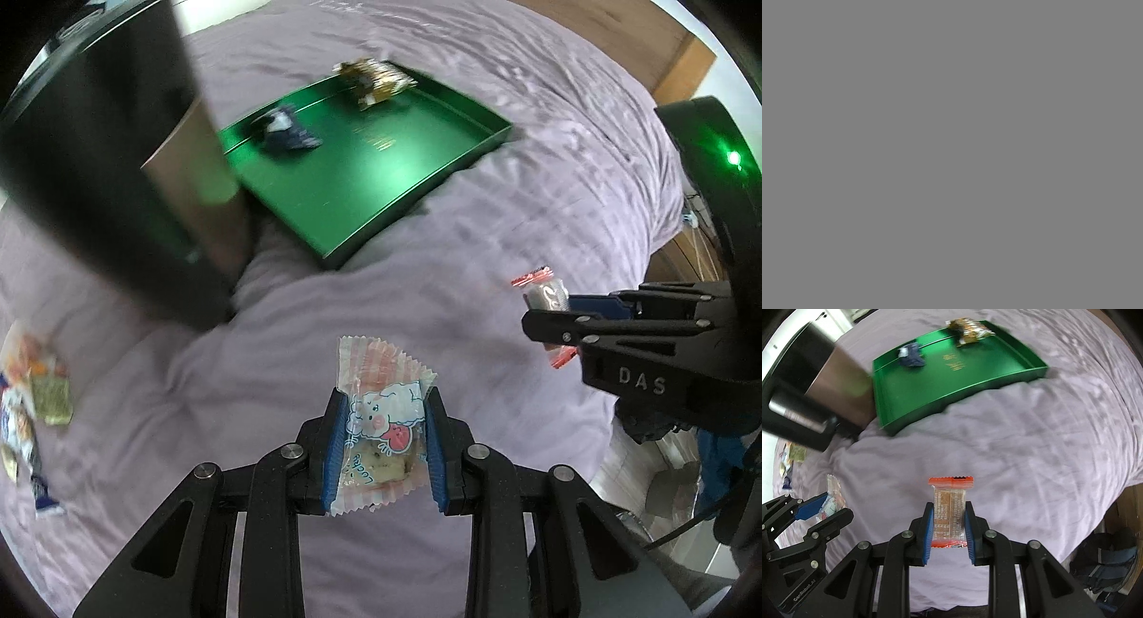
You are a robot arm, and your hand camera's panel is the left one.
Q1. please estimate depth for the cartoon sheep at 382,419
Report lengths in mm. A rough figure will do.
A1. The depth is 106mm.

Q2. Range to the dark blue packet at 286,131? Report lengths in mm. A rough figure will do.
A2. It's roughly 246mm from the lens.

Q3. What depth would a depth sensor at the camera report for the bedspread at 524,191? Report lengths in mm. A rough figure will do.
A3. About 265mm.

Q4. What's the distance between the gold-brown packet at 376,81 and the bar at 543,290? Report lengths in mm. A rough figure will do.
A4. That's roughly 312mm.

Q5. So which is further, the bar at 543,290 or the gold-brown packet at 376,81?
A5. That would be the gold-brown packet.

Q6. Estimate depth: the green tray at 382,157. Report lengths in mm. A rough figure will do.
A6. Somewhere near 274mm.

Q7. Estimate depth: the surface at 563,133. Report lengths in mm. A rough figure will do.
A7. Around 314mm.

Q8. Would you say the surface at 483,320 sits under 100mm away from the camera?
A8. No.

